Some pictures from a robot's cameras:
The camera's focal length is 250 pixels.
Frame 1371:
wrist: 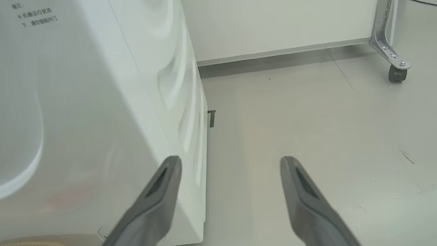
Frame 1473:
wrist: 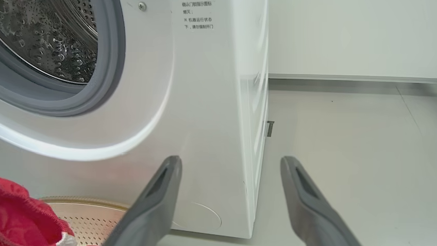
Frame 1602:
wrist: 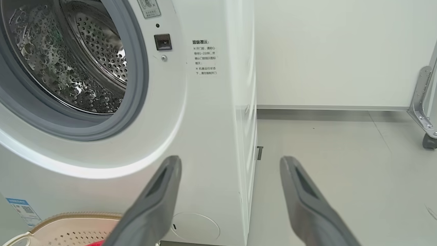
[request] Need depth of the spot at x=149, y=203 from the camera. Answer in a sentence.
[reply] The spot at x=149, y=203 lies at roughly 8.2 centimeters from the camera.
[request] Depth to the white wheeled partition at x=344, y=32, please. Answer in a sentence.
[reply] From where the picture was taken, the white wheeled partition at x=344, y=32 is about 85.4 centimeters away.
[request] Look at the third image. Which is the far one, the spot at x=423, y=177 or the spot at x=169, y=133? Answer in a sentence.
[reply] Between the spot at x=169, y=133 and the spot at x=423, y=177, the one that lies farther from the camera is the spot at x=423, y=177.
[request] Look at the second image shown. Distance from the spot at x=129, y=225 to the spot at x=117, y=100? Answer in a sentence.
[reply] The actual distance between the spot at x=117, y=100 and the spot at x=129, y=225 is close to 31.2 centimeters.
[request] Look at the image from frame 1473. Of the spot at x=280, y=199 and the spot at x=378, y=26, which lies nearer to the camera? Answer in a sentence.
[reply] Between the spot at x=280, y=199 and the spot at x=378, y=26, the lens is nearest to the spot at x=280, y=199.
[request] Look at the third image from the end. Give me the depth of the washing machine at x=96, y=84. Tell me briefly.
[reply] The depth of the washing machine at x=96, y=84 is 23.3 centimeters.
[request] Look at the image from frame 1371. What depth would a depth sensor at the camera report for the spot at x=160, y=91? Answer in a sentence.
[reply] The spot at x=160, y=91 has a depth from the camera of 35.8 centimeters.
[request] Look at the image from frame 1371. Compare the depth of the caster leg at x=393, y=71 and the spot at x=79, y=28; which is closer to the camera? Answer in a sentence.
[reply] Depth-wise, of the caster leg at x=393, y=71 and the spot at x=79, y=28, the nearer is the spot at x=79, y=28.
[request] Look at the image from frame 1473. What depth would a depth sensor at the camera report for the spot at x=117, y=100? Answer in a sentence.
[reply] The camera's distance to the spot at x=117, y=100 comes out to 35.7 centimeters.
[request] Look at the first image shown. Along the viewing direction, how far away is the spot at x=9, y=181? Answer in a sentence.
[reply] The range from the camera to the spot at x=9, y=181 is 32.4 centimeters.
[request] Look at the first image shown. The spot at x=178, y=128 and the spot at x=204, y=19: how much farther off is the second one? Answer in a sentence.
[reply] With the spot at x=178, y=128 set to zero depth, the spot at x=204, y=19 sits at 40.0 centimeters.
